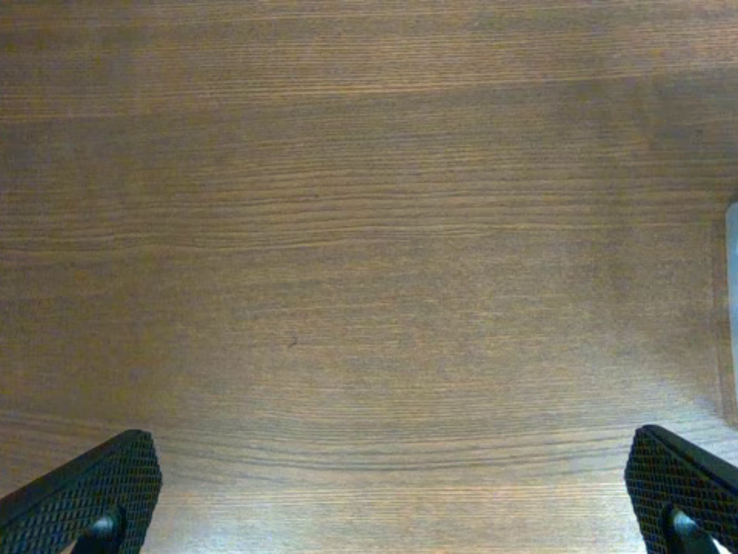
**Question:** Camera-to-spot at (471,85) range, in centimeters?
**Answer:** 34.6 cm.

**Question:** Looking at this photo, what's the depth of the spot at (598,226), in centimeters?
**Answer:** 33.6 cm.

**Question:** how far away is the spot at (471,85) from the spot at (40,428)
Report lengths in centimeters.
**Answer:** 40.3 cm.

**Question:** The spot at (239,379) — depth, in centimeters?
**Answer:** 36.5 cm.

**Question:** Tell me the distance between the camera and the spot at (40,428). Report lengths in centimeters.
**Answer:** 38.3 cm.

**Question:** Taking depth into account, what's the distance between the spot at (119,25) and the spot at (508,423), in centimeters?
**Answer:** 40.4 cm.

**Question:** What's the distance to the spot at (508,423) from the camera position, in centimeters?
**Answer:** 34.2 cm.

